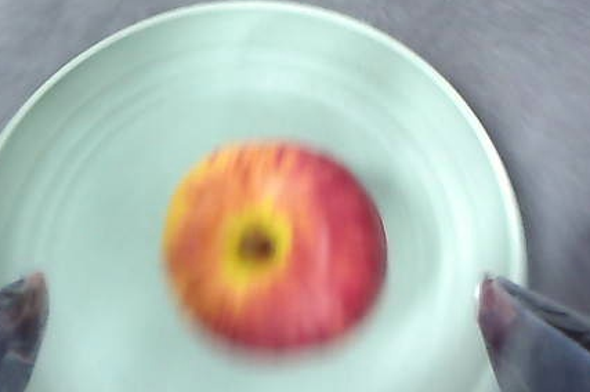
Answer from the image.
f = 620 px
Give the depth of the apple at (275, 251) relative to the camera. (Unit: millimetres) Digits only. 170
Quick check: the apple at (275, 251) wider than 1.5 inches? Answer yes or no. Yes.
